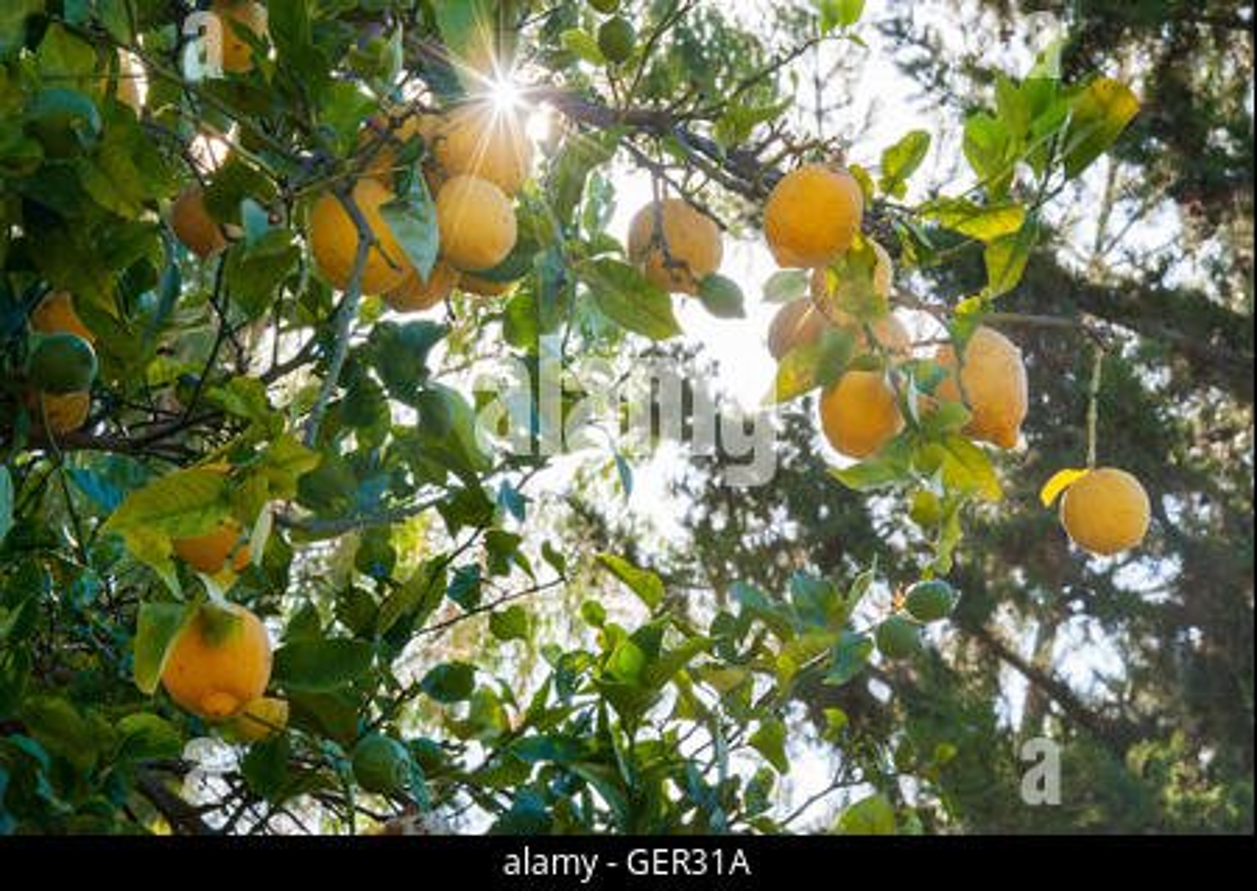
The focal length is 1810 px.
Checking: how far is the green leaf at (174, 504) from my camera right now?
107.1 cm
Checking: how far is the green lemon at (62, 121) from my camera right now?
119.5 cm
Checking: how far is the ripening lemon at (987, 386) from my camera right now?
122.8 cm
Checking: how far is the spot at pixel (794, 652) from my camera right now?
148.4 cm
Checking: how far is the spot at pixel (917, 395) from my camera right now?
115.5 cm
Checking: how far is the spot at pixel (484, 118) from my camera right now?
122.5 cm
